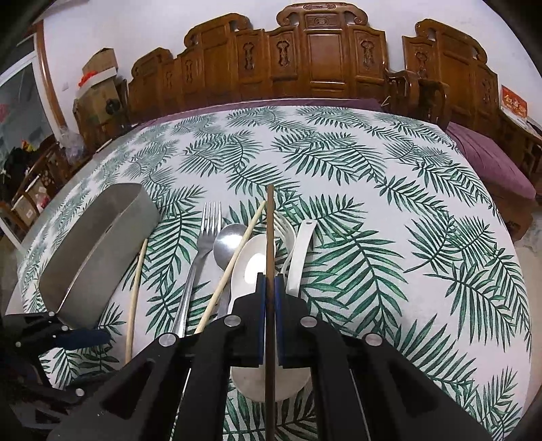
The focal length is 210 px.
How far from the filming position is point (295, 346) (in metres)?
0.07

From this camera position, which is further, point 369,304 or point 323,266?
point 323,266

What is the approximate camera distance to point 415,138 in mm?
337

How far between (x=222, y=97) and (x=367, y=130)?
45.84 inches

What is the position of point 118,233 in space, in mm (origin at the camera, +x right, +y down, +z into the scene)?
(-173, 5, 193)

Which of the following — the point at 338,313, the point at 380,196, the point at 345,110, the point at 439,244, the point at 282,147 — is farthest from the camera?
the point at 345,110

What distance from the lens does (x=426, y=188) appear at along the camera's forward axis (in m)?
0.23

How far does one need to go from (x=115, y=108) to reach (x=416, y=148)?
7.006 feet

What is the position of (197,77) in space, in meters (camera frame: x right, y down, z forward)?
(-0.506, -1.067, 1.124)

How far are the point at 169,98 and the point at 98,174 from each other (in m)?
1.19

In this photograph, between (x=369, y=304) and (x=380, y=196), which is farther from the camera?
(x=380, y=196)

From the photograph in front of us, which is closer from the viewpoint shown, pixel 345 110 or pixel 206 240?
pixel 206 240

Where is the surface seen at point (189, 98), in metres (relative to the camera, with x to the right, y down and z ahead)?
(-0.591, -0.961, 1.236)

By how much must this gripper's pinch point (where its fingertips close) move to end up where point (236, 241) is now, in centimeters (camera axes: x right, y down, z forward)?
(-3.3, -2.5, 6.6)

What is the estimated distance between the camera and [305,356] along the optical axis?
2.58 inches

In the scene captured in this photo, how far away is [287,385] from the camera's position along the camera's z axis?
9.9 cm

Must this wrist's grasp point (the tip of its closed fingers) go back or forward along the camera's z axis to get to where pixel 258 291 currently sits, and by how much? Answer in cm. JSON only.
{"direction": "back", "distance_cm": 2.8}

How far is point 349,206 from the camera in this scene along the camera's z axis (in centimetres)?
22.8

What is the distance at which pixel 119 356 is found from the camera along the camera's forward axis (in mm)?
136

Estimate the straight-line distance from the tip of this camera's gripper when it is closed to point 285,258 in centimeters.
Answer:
6.0

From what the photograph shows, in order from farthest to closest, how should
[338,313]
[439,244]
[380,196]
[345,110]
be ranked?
1. [345,110]
2. [380,196]
3. [439,244]
4. [338,313]

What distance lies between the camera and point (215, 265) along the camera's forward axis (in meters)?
0.20

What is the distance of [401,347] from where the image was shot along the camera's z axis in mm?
119

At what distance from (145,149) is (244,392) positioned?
2.038 ft

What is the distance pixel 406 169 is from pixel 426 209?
9.1cm

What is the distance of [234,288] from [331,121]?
0.42m

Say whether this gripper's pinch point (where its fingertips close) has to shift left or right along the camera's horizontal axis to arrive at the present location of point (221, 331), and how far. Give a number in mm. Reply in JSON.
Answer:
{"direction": "left", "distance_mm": 20}
